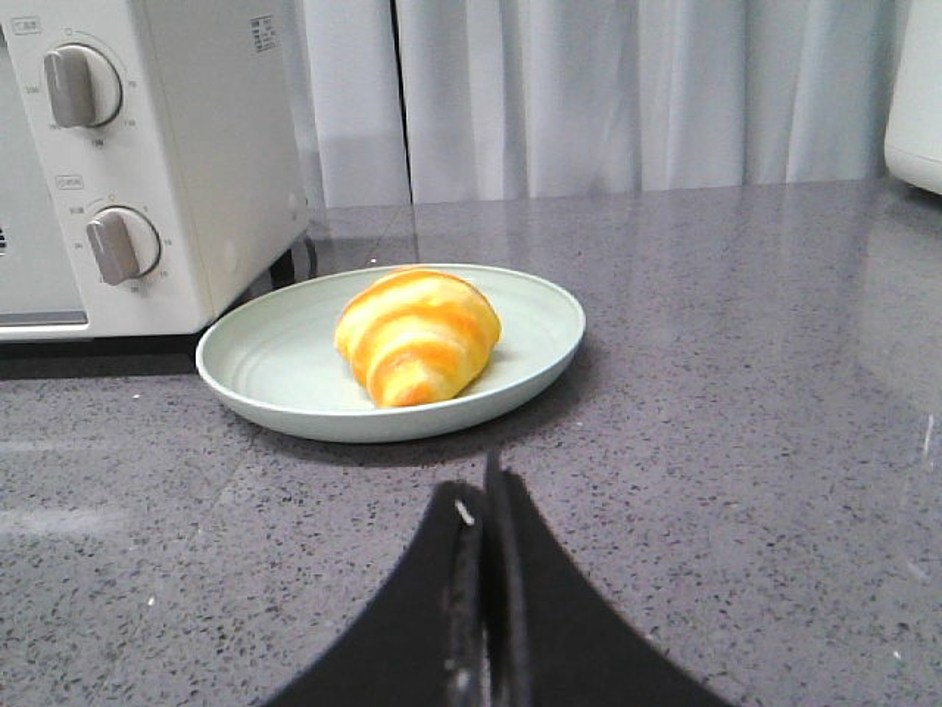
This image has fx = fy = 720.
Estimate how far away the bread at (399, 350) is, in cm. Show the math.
True span ≈ 7.5 cm
Endpoints: (357, 382), (478, 291)
Apparent span = √((478 - 357)² + (382 - 291)²) = 151 px
Distance = focal length · true span / apparent span = 720 · 7.5 / 151 = 35.8 cm
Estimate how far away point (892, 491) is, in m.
0.265
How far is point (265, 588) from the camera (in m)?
0.240
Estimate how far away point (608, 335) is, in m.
0.413
